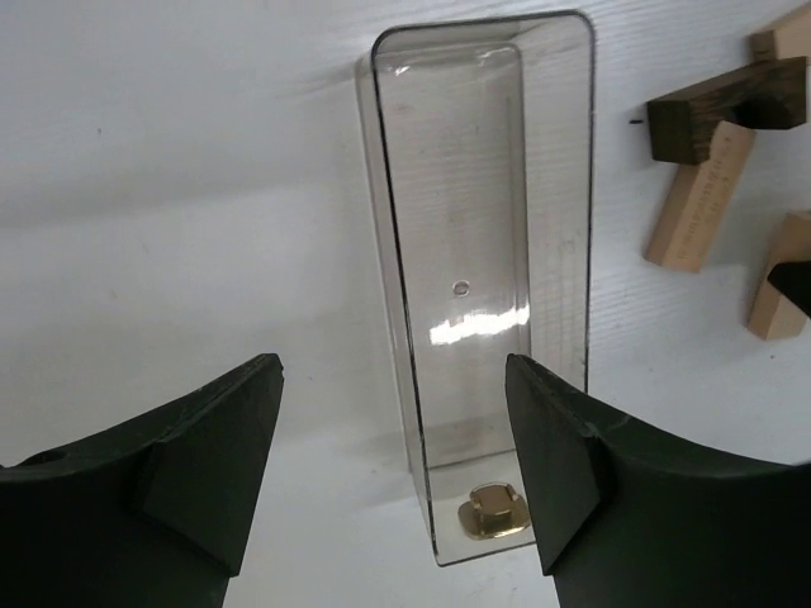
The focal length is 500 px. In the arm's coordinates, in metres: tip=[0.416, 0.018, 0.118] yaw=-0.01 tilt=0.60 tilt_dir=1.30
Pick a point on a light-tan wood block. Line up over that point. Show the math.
Light-tan wood block: at (702, 190)
Going straight down, the gripper lands at: (362, 282)
Offset right in the image ~ 0.172 m
Offset up in the image ~ 0.042 m
Image right, in the arm's axes = (cos(yaw), sin(yaw)) = (cos(-0.01), sin(-0.01)) = (1.000, -0.010)
Image up, in the arm's axes = (-sin(yaw), cos(yaw)) = (0.010, 1.000)
Move = offset right * image right + offset up * image up = 0.172 * (1.000, -0.010) + 0.042 * (0.010, 1.000) = (0.172, 0.040) m
Target = tip + move = (0.416, 0.018) + (0.172, 0.040) = (0.588, 0.058) m
Length of the move = sqrt(0.172**2 + 0.040**2) = 0.177 m
Lined up already (within 0.02 m)? 0.177 >= 0.02, so no
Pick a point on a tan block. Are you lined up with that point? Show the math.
Tan block: at (783, 38)
Going straight down, the gripper lands at: (362, 282)
Offset right in the image ~ 0.197 m
Offset up in the image ~ 0.109 m
Image right, in the arm's axes = (cos(yaw), sin(yaw)) = (cos(-0.01), sin(-0.01)) = (1.000, -0.010)
Image up, in the arm's axes = (-sin(yaw), cos(yaw)) = (0.010, 1.000)
Move = offset right * image right + offset up * image up = 0.197 * (1.000, -0.010) + 0.109 * (0.010, 1.000) = (0.198, 0.107) m
Target = tip + move = (0.416, 0.018) + (0.198, 0.107) = (0.614, 0.125) m
Length of the move = sqrt(0.198**2 + 0.107**2) = 0.225 m
Lined up (within 0.02 m)? 0.225 >= 0.02, so no
